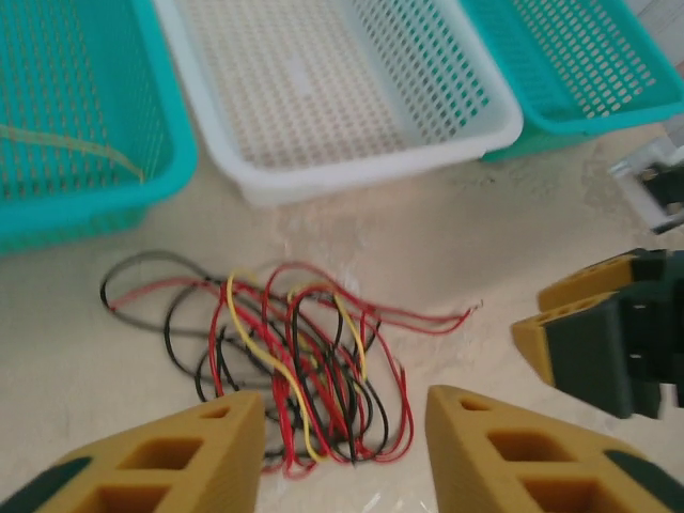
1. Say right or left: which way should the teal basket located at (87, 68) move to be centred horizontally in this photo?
right
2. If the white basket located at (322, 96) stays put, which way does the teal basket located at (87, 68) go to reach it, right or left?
right
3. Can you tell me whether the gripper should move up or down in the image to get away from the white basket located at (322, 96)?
down
